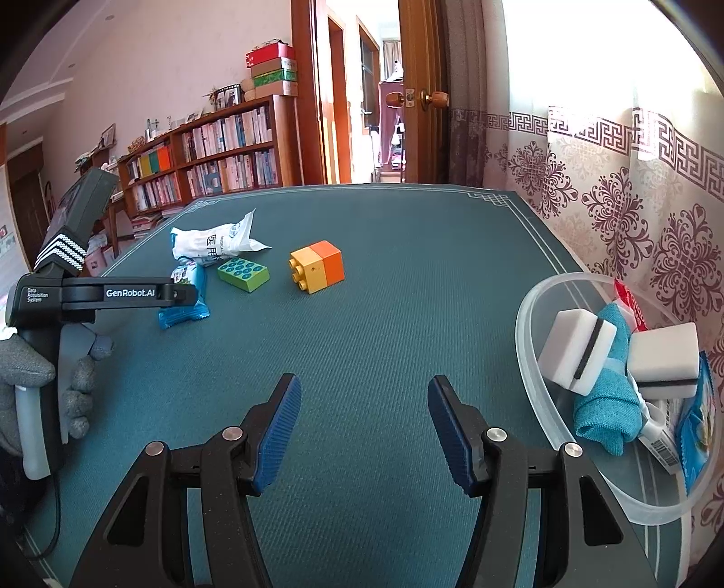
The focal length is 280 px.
What depth would a depth sensor at the camera report for the point at (278,116) (meters)?
Roughly 1.131 m from the viewpoint.

The point at (283,211) from the point at (465,268), distance (meters)?
Around 0.317 m.

Is the point at (138,431) located more distant from the camera compared to the point at (465,268)? Return a boolean.
false

How far does the camera sit from the point at (483,433) (meters)?
Close to 0.072 m.

